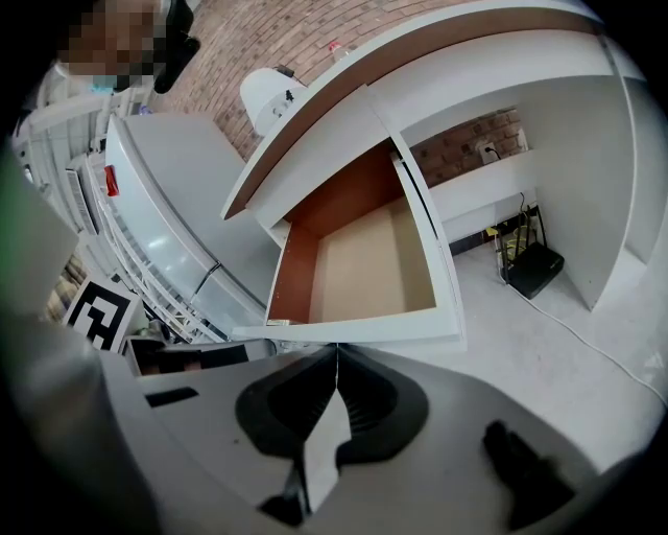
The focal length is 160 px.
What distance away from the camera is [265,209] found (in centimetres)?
30.5

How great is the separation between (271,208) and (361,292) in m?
0.246

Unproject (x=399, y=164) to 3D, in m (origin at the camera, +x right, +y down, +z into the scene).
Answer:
(0.085, -0.142, 0.189)

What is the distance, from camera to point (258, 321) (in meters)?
0.520

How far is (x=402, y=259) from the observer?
0.250 meters

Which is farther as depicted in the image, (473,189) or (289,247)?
(473,189)

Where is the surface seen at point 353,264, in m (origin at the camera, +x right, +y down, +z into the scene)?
(0.031, -0.002, 0.318)

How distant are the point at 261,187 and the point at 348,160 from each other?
180 millimetres

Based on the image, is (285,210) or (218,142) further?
(218,142)

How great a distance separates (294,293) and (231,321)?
0.500m

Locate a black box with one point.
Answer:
[532,271]

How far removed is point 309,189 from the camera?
9.86 inches

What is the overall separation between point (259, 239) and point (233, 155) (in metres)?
0.512

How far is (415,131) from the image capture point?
42.8 centimetres

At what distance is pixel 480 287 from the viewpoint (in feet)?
1.749

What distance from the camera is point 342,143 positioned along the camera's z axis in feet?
0.615

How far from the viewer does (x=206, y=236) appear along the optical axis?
43.2 centimetres

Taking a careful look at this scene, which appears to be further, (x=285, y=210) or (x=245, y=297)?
(x=245, y=297)
